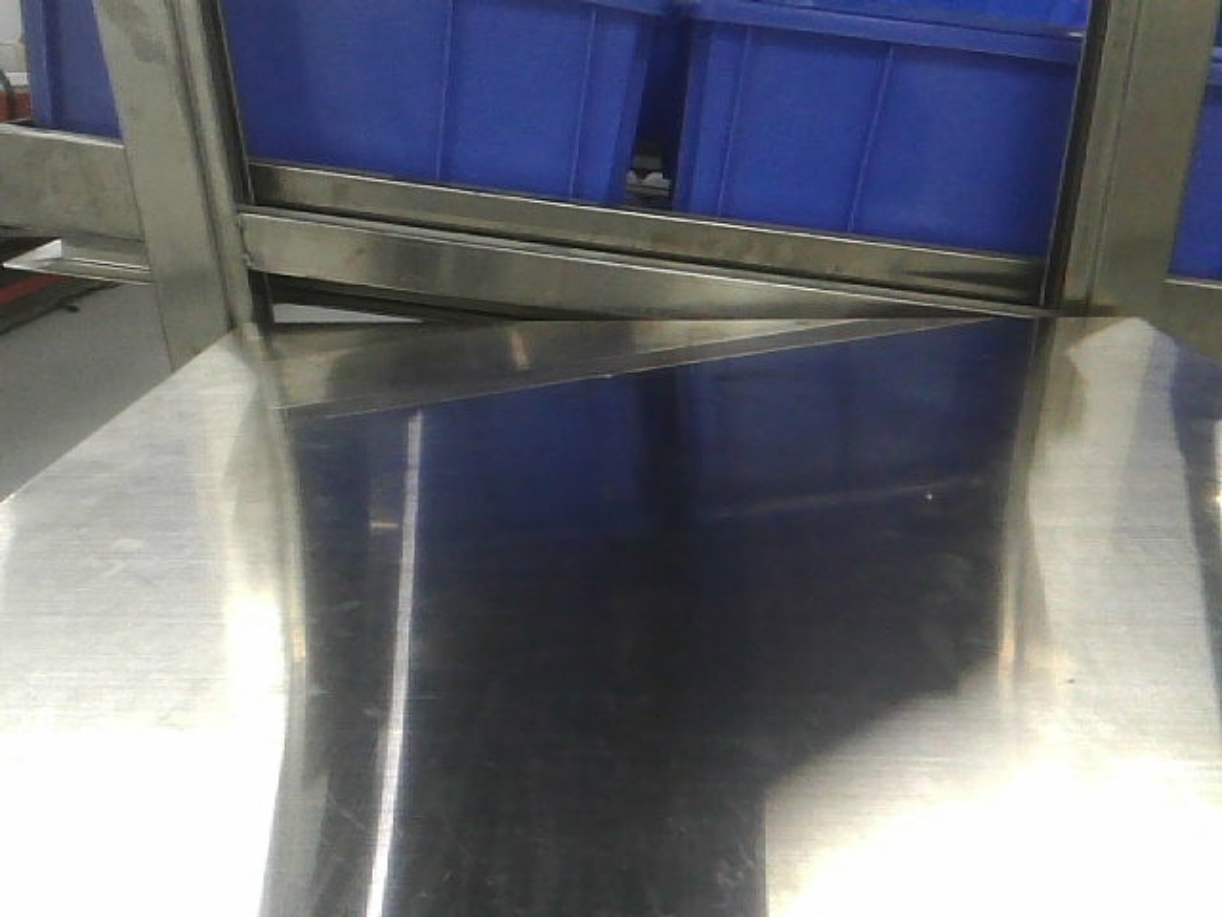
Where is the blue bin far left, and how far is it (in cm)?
(71, 81), 70.4 cm
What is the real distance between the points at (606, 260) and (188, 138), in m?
0.291
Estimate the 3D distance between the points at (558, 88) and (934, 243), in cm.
30.6
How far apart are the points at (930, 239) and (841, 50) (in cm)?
15.6
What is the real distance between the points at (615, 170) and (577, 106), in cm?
5.9
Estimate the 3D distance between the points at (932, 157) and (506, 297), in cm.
33.0
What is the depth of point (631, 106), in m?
0.705
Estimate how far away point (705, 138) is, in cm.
69.5
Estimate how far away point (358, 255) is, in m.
0.652
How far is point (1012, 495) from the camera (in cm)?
73.8
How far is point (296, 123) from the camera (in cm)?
70.4
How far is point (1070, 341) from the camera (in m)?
0.661
